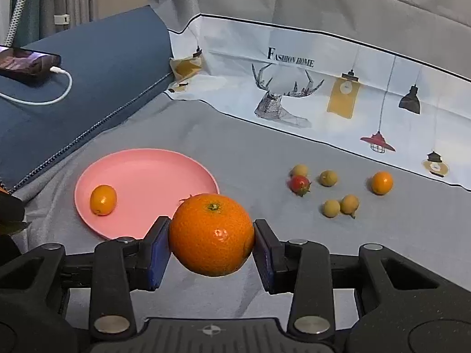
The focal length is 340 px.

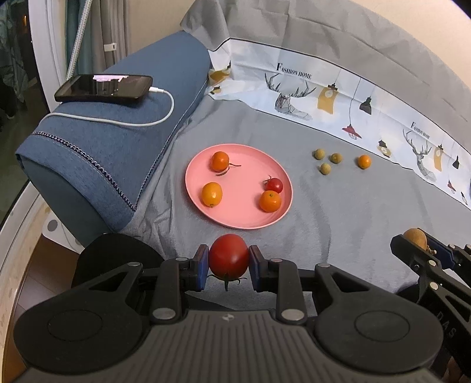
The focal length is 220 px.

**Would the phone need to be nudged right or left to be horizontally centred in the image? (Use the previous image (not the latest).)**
right

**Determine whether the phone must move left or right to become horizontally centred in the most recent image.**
right

